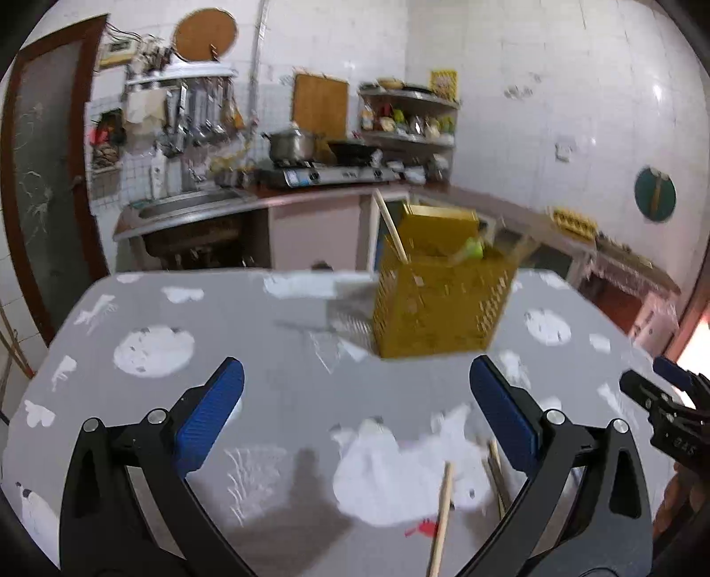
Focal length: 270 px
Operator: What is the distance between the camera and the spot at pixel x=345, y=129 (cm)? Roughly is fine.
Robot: 169 centimeters
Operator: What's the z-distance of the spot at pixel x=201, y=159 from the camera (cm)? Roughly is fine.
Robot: 114 centimeters
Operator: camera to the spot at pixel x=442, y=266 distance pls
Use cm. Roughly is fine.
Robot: 26 centimeters
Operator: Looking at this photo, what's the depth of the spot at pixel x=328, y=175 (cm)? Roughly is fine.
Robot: 120 centimeters
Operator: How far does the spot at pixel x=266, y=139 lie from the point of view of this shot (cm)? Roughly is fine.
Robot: 136 centimeters
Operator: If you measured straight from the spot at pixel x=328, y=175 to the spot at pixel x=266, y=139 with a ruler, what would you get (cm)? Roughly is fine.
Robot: 53 centimeters
